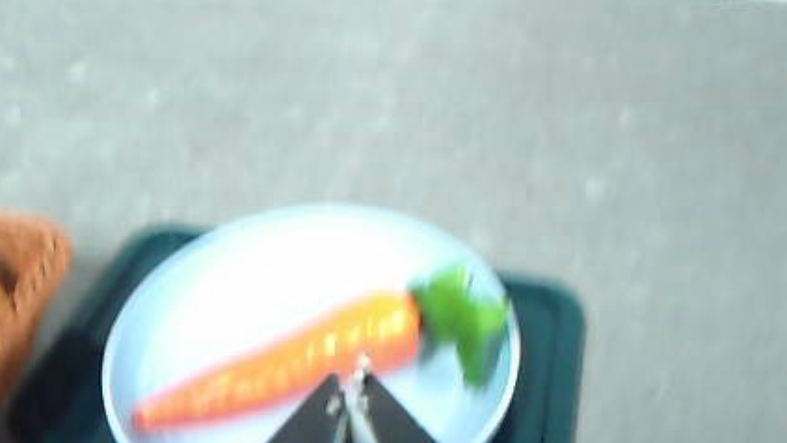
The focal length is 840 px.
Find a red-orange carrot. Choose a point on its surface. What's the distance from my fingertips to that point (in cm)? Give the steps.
Where the fingertips would meet: pixel (354, 435), depth ≈ 12.3 cm
Red-orange carrot: pixel (376, 328), depth ≈ 39.0 cm
Forward = object depth - fingertip depth = 39.0 - 12.3 = 26.7 cm
Right of the fingertips ≈ 1.2 cm
Down from the fingertips ≈ 1.4 cm
Total distance = √(forward² + right² + down²) = √(26.7² + 1.2² + 1.4²) = 26.8 cm
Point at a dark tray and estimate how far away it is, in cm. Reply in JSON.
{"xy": [58, 417], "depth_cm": 40.8}
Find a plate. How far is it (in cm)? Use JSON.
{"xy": [268, 272], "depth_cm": 45.9}
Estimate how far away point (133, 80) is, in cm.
64.9
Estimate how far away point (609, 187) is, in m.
0.52
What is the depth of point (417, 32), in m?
0.68
